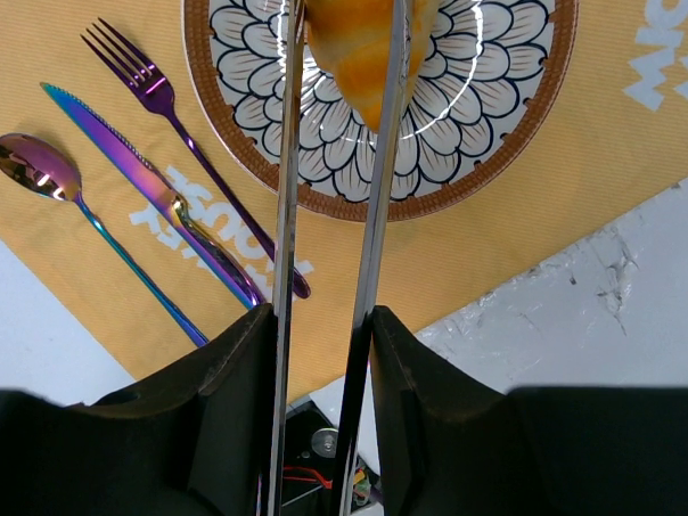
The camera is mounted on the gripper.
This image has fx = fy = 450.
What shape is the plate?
The plate is round.
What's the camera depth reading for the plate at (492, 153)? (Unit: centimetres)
25.5 cm.
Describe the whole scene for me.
A gripper with two long metal fingers reaches over a patterned plate that holds an orange and yellow item. The plate sits on a yellow-orange mat with white lettering, and a shiny, multicoloured spoon, knife and fork lie beside it. The mat is on a white surface with some scuffed patches.
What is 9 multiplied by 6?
It's 54.
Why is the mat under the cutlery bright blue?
It isn't blue; it's yellow-orange.
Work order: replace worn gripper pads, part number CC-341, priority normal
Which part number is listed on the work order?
The part number listed is CC-341.
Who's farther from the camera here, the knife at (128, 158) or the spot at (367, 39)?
The knife.
